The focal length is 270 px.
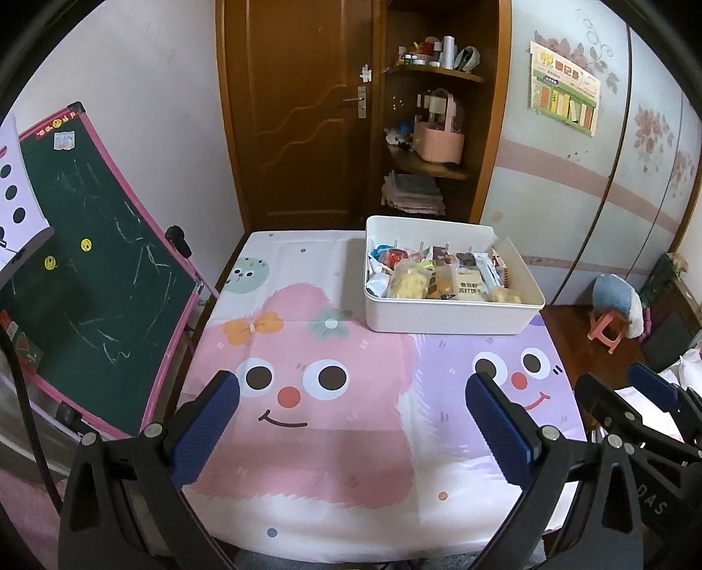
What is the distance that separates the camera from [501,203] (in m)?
0.950

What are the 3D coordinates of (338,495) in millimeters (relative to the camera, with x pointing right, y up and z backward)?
(-13, -242, -266)

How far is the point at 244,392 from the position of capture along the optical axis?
0.364m

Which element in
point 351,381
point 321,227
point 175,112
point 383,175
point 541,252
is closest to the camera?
point 351,381

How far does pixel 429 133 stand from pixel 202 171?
3.593 ft

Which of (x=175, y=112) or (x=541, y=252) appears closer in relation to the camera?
(x=175, y=112)

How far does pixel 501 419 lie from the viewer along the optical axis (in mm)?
76

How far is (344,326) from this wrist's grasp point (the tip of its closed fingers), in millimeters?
325

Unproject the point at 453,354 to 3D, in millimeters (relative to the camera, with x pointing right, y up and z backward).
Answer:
(170, -92, -412)

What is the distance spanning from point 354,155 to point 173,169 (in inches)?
39.21

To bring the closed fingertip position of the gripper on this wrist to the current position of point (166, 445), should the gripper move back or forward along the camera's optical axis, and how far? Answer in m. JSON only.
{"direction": "back", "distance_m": 0.073}

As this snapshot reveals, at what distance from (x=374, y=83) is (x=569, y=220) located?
1222mm

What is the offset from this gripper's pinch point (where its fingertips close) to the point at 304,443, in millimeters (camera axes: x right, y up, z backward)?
(-58, -157, -184)

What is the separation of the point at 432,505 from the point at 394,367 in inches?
8.47

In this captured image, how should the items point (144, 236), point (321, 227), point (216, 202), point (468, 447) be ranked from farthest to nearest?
point (321, 227), point (216, 202), point (144, 236), point (468, 447)

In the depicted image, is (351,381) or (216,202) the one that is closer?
(351,381)

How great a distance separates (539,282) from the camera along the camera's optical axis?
125.4cm

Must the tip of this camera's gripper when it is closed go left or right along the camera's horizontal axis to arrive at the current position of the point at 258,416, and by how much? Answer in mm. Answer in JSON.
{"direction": "left", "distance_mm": 128}

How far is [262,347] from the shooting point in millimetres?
423

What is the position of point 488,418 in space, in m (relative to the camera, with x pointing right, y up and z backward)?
(0.053, -0.046, -0.085)

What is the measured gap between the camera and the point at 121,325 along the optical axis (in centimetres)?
43.4

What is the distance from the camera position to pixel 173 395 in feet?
3.028

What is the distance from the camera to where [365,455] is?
304 millimetres

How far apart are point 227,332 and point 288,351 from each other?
124mm

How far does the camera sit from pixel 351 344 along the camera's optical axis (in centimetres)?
42.9

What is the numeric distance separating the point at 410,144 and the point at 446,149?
0.260 m

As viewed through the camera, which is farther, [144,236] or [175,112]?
[175,112]
